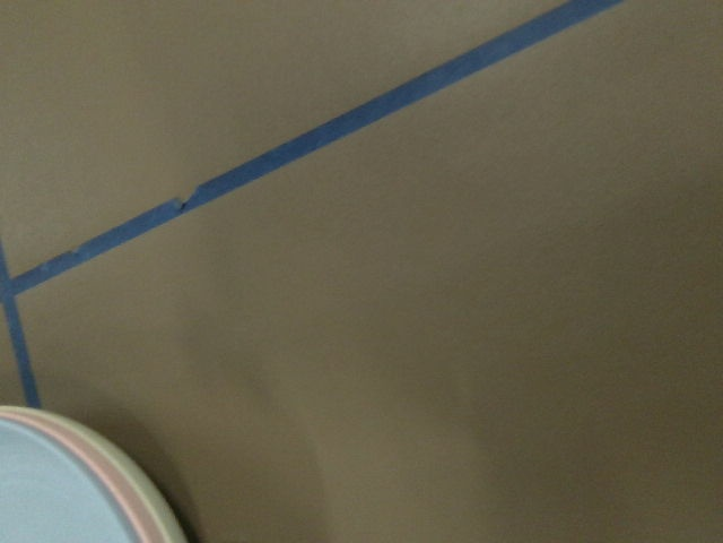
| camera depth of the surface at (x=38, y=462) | 11.0 inches. |
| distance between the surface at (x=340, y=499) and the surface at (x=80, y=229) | 7.6 inches. |
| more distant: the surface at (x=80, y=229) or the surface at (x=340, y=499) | The surface at (x=80, y=229). |
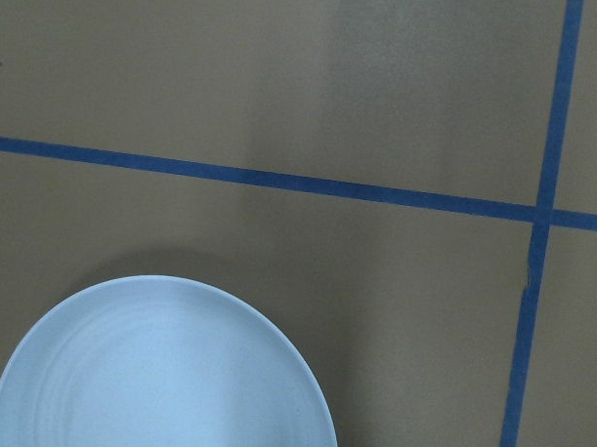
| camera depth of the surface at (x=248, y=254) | 11.7 inches. |
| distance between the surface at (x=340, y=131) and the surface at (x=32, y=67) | 8.5 inches. |
